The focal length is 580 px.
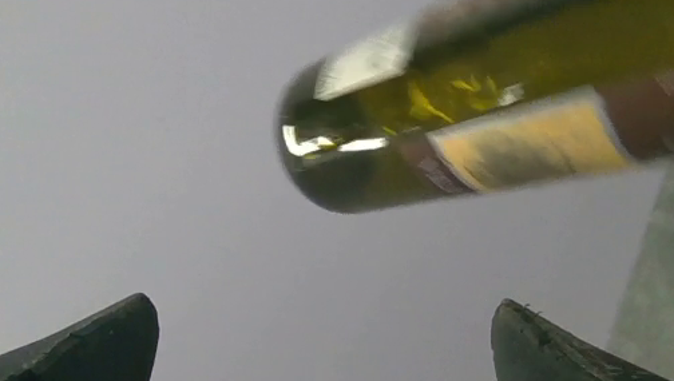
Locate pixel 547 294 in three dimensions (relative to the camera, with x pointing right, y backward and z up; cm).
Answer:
(24.5, -65.8, -12.1)

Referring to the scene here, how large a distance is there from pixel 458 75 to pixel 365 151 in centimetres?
5.0

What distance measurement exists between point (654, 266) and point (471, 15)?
556 millimetres

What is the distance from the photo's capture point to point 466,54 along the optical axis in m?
0.19

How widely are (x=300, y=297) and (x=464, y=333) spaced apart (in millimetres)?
191

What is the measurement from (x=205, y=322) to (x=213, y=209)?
0.12m

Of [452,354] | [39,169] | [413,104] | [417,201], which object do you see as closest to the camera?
[413,104]

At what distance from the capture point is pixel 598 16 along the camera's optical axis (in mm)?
164

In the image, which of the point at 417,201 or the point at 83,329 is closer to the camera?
the point at 83,329

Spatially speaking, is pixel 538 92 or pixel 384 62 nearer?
pixel 538 92

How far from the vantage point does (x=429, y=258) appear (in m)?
0.64

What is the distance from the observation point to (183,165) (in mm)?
601

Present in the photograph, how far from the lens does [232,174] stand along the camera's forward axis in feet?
2.00

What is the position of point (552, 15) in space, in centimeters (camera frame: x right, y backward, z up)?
(6.4, -17.3, 5.1)

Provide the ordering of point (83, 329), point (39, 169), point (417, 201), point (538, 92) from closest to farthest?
1. point (83, 329)
2. point (538, 92)
3. point (417, 201)
4. point (39, 169)

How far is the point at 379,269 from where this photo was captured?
0.63m

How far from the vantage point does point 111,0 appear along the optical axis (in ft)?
1.95

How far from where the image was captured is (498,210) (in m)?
0.66

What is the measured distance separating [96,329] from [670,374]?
59.8cm

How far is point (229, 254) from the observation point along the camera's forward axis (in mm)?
604

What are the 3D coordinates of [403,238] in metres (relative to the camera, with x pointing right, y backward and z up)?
(0.073, -0.635, -0.054)

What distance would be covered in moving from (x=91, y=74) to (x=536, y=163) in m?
0.51

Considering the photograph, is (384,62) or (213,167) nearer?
(384,62)
